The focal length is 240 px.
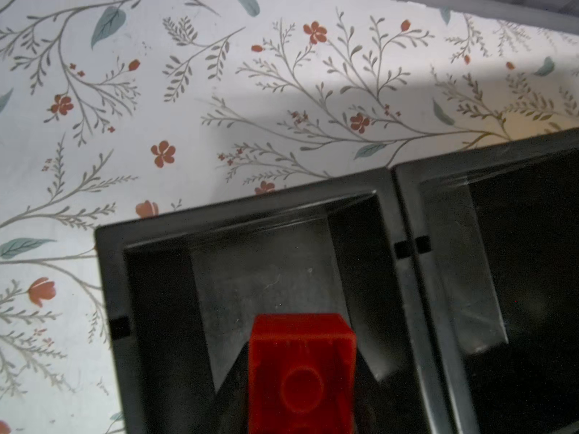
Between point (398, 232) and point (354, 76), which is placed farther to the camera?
point (354, 76)

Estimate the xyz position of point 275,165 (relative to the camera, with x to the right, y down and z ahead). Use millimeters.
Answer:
(-10, -35, 179)

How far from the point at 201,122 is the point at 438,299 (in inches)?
6.90

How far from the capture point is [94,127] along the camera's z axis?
6.59 inches

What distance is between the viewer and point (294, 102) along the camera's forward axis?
0.185 meters

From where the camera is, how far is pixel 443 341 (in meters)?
0.102

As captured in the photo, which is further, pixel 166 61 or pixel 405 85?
pixel 405 85

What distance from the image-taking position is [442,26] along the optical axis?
0.207 meters

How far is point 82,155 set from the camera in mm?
165

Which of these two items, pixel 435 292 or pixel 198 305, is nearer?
pixel 435 292

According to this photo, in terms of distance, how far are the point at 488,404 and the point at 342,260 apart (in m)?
0.143

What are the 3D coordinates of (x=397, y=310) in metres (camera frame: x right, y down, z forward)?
(0.049, 0.039, 0.108)

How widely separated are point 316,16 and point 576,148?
0.187m

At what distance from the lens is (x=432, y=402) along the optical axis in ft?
0.329

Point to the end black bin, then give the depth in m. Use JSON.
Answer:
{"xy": [112, 286], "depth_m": 0.089}

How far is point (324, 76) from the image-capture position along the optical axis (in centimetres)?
19.0

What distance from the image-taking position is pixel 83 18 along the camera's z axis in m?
0.173

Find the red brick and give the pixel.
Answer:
(302, 375)

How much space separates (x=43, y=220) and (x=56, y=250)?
2.0cm
